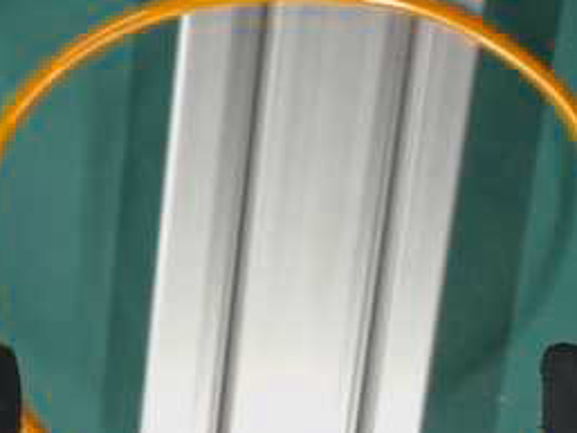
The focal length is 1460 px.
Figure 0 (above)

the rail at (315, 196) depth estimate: 301 mm.
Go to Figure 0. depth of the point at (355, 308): 308 mm.
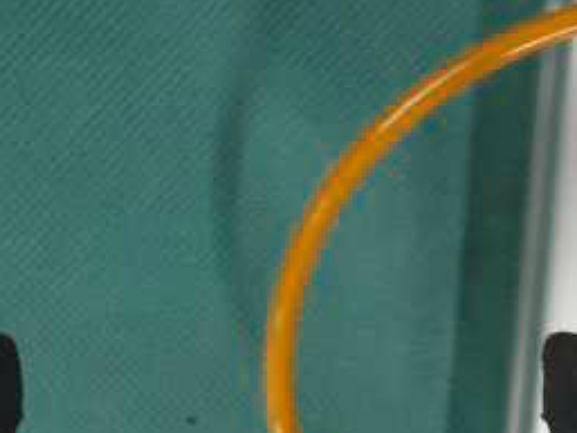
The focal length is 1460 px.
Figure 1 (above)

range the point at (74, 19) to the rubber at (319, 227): 53 mm.
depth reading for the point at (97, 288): 254 mm.
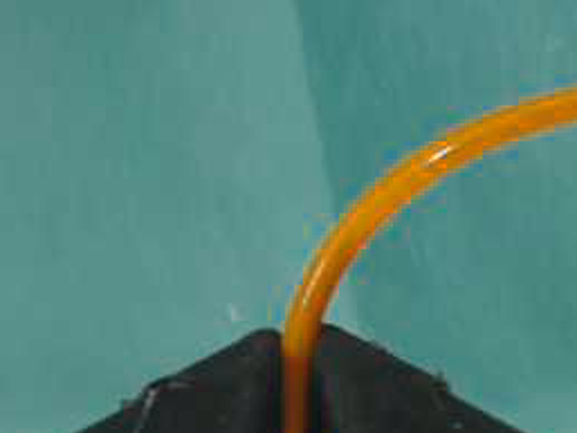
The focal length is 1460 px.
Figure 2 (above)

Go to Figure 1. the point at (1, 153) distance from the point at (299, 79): 52 mm.
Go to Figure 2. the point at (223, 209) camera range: 285 mm.
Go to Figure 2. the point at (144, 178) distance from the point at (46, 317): 35 mm.
